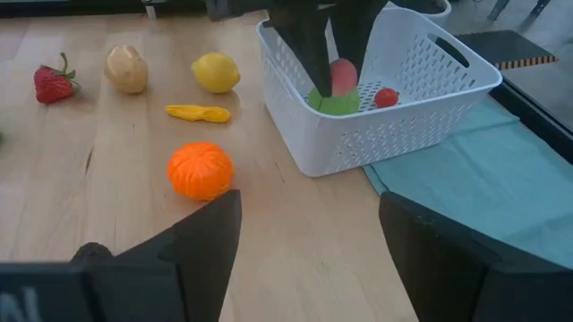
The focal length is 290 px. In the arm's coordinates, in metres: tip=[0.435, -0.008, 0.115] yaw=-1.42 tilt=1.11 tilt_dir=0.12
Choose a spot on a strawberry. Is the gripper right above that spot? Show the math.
Strawberry: at (52, 82)
Where the gripper would land: (289, 307)
Offset right in the image ≈ -0.241 m
Offset up in the image ≈ 0.190 m
Image right, in the arm's axes = (cos(yaw), sin(yaw)) = (cos(-1.42), sin(-1.42)) = (0.150, -0.989)
Image up, in the arm's axes = (-sin(yaw), cos(yaw)) = (0.989, 0.150)
Move = offset right × image right + offset up × image up = -0.241 × (0.150, -0.989) + 0.190 × (0.989, 0.150) = (0.152, 0.267) m
New position = tip + move = (0.435, -0.008) + (0.152, 0.267) = (0.587, 0.259) m
Length of the move = √(0.152² + 0.267²) = 0.307 m
Lined up (within 0.02 m)? 0.307 ≥ 0.02, so no
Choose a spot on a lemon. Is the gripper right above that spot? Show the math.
Lemon: at (217, 72)
Where the gripper would land: (289, 307)
Offset right in the image ≈ -0.080 m
Offset up in the image ≈ 0.219 m
Image right, in the arm's axes = (cos(yaw), sin(yaw)) = (cos(-1.42), sin(-1.42)) = (0.150, -0.989)
Image up, in the arm's axes = (-sin(yaw), cos(yaw)) = (0.989, 0.150)
Move = offset right × image right + offset up × image up = -0.080 × (0.150, -0.989) + 0.219 × (0.989, 0.150) = (0.205, 0.112) m
New position = tip + move = (0.435, -0.008) + (0.205, 0.112) = (0.640, 0.104) m
Length of the move = √(0.205² + 0.112²) = 0.234 m
Lined up (within 0.02 m)? 0.234 ≥ 0.02, so no
